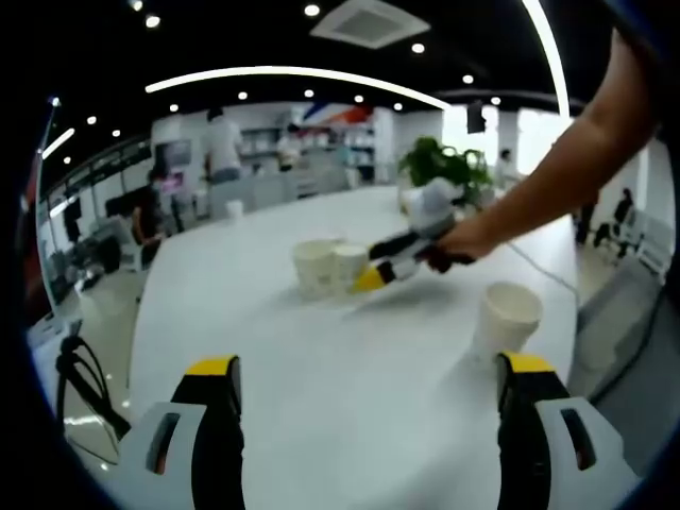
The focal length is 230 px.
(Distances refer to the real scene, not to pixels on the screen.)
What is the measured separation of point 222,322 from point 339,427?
0.828 feet

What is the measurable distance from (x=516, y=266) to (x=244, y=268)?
25.25 inches

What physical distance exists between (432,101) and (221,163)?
493.0cm

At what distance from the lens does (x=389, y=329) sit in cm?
30.4

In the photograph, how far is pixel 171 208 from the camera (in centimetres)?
213.1

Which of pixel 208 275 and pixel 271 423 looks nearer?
pixel 271 423

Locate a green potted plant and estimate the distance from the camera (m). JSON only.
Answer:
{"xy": [441, 165], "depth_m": 0.725}

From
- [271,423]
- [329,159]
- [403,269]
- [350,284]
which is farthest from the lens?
[329,159]

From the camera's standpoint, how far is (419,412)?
18.9cm

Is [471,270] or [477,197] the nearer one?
[471,270]

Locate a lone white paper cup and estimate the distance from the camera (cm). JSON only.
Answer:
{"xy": [507, 317], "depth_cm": 17.5}

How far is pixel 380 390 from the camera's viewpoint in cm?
21.8

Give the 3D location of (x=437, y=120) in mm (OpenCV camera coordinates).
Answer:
(2012, -3741, 4964)

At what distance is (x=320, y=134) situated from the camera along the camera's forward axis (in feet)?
15.819

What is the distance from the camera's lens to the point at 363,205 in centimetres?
95.5

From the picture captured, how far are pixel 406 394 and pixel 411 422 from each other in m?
0.035

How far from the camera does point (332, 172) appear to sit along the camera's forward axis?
6.167 ft

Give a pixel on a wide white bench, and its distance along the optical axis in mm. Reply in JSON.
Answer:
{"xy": [319, 372], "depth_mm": 241}

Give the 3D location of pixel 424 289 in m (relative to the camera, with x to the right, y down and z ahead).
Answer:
(0.111, 0.051, 0.390)

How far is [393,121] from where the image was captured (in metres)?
5.736
